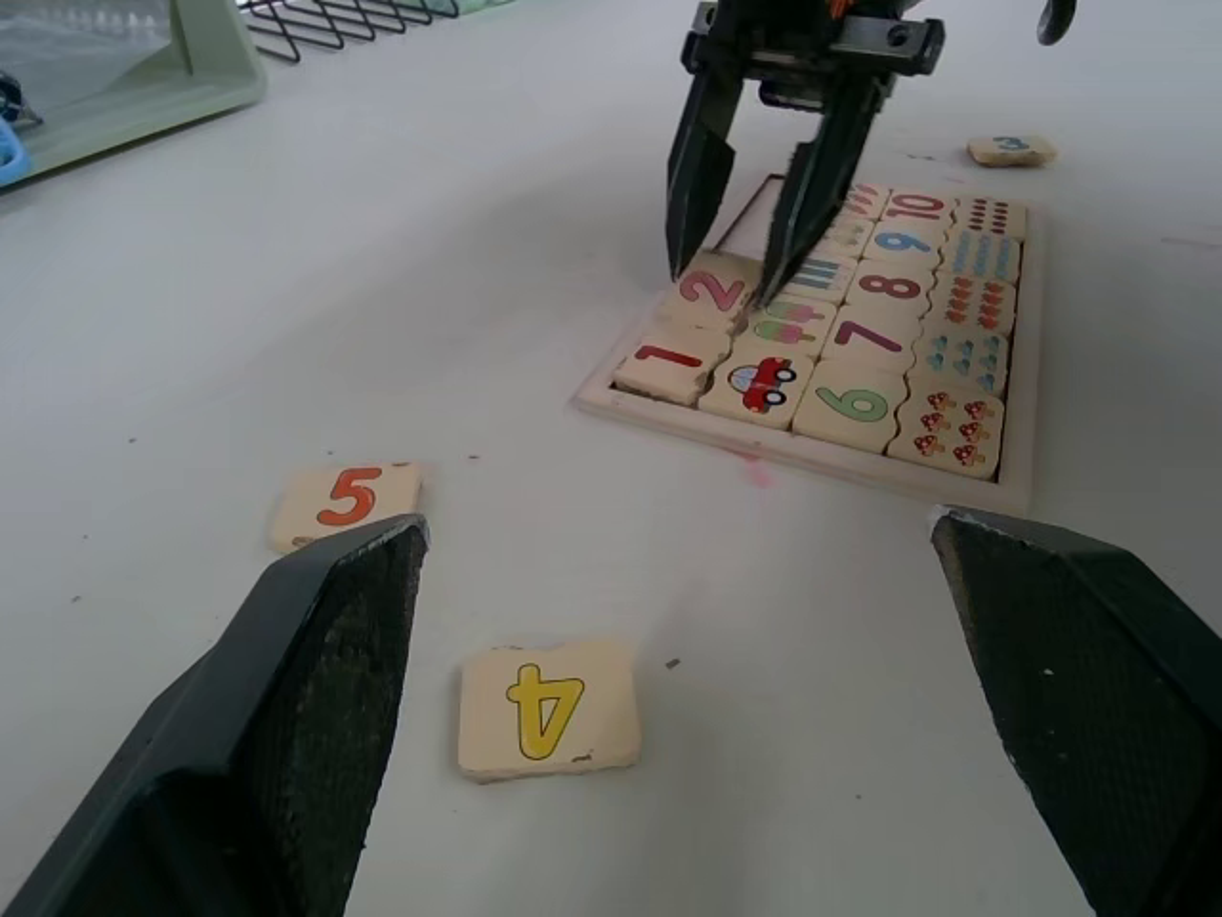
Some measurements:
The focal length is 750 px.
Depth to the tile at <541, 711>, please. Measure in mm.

It's roughly 147 millimeters from the lens.

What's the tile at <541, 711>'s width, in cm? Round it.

About 3 centimeters.

